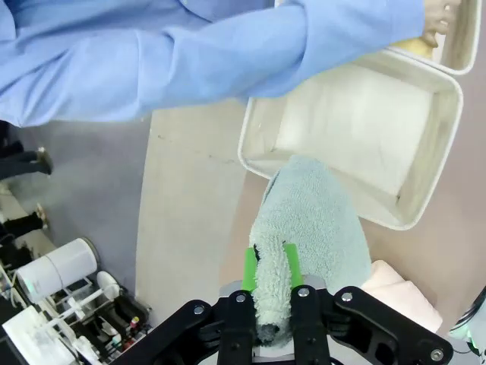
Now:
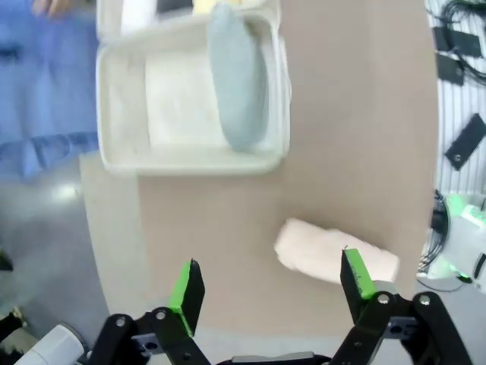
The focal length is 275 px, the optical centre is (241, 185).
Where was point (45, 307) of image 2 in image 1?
[72, 217]
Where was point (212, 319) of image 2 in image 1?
hidden
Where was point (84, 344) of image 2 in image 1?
[99, 263]
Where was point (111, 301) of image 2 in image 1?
[142, 233]
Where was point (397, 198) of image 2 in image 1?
[464, 272]
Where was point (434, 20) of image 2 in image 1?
out of view
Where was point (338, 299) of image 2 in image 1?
hidden
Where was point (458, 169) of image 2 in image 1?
out of view
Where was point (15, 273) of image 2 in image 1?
[52, 176]
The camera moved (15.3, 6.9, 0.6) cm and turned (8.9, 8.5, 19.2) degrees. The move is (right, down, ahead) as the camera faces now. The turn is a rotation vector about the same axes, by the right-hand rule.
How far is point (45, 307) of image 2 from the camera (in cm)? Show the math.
In image 1: (72, 217)
Lens distortion: too large to triangulate
Estimated depth ≈ 216.4 cm
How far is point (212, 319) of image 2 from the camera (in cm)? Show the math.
In image 1: hidden, so can't triangulate
Estimated depth ≈ 59.2 cm
